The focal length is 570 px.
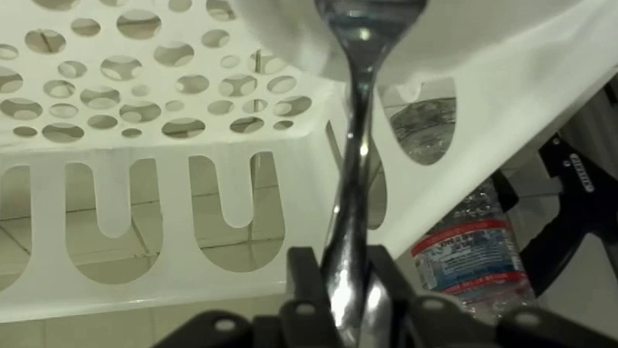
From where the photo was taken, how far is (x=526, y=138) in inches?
8.24

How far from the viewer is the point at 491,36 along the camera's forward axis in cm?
17.6

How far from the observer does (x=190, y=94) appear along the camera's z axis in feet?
1.127

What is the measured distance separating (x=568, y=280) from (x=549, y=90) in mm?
554

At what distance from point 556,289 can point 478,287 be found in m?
0.346

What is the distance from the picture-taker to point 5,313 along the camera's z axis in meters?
0.318

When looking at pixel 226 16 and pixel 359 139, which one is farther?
pixel 226 16

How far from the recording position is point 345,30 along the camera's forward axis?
160 mm

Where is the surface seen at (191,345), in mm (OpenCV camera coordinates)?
(-23, 33, 107)

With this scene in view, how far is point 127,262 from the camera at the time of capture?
61.0 cm

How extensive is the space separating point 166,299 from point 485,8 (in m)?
0.255

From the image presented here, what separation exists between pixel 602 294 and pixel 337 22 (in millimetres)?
630

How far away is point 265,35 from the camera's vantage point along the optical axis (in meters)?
0.160

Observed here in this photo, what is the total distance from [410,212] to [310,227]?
114mm

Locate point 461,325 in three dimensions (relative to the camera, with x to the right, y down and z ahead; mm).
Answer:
(32, 32, 123)

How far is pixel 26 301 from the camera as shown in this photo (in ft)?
1.056

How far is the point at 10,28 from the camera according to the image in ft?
0.867

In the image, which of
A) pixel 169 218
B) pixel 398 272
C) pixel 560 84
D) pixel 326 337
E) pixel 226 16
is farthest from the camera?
pixel 169 218

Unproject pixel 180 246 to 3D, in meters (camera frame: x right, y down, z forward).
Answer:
(-0.084, 0.047, 0.363)

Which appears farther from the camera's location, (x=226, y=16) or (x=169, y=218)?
(x=169, y=218)

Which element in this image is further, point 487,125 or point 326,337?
point 487,125

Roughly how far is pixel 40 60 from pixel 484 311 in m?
0.306

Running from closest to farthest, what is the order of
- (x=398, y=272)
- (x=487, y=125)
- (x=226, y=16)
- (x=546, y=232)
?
(x=398, y=272), (x=487, y=125), (x=226, y=16), (x=546, y=232)
